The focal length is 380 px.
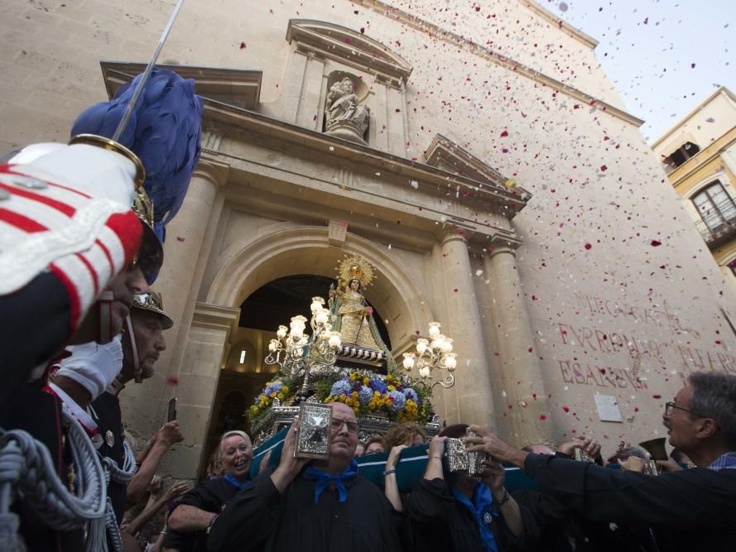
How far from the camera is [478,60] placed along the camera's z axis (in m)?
12.5

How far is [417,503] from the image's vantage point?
2194 mm

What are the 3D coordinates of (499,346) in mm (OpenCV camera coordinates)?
(2437, 1303, 7065)

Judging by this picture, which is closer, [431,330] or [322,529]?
[322,529]

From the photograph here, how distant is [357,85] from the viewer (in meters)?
9.84

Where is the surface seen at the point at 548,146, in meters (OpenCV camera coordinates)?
(5.53, -3.96, 11.70)

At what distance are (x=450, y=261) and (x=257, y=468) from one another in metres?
5.18

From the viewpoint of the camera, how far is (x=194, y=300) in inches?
213

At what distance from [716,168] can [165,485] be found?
2428 cm

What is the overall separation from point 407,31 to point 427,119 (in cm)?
377

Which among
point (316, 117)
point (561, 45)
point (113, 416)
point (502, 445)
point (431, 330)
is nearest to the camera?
point (113, 416)

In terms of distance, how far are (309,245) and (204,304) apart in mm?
2134

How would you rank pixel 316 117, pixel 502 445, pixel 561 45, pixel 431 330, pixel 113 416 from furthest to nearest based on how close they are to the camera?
pixel 561 45, pixel 316 117, pixel 431 330, pixel 502 445, pixel 113 416

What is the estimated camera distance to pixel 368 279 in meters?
6.74

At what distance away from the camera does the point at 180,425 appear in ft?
15.3

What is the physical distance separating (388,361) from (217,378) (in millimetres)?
2366

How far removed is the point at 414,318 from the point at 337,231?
2.12 meters

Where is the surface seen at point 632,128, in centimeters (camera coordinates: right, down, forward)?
(968, -538, 1395)

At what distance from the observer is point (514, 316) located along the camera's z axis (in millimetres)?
7053

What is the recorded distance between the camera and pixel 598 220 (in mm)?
10647

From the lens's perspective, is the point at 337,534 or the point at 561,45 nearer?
the point at 337,534

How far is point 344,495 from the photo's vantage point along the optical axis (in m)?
2.06

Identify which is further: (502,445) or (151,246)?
(502,445)
